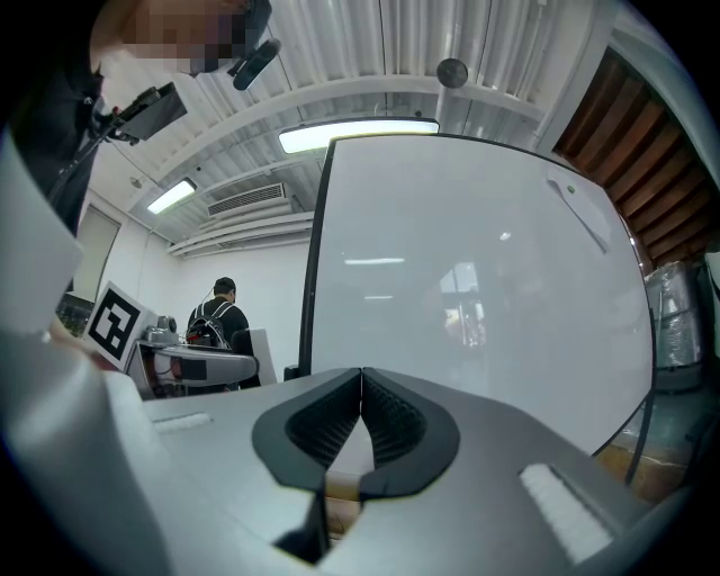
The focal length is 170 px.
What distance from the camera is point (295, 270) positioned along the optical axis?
234.6 centimetres

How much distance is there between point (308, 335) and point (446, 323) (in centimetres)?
20.8

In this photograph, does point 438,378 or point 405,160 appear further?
point 405,160

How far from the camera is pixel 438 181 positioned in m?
0.315

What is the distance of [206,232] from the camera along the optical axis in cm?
219.2

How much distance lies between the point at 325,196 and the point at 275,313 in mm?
2274

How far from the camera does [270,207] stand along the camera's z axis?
1.929 metres

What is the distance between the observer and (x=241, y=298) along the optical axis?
7.723ft

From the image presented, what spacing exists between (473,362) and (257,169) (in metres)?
2.093

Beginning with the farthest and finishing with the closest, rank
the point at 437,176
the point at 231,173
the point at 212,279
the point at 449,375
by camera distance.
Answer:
the point at 212,279, the point at 231,173, the point at 437,176, the point at 449,375

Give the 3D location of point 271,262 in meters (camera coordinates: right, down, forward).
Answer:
(-1.405, -0.354, 2.447)

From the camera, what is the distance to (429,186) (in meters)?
0.312

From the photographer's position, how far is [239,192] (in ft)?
6.027

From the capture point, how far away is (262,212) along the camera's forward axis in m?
1.946

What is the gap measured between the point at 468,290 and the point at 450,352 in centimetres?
10.1

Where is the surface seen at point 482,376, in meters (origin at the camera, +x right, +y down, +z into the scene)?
(0.180, 0.137, 0.206)

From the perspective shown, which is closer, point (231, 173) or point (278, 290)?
point (231, 173)

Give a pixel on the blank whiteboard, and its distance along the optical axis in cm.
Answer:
[484,259], 25.8 cm
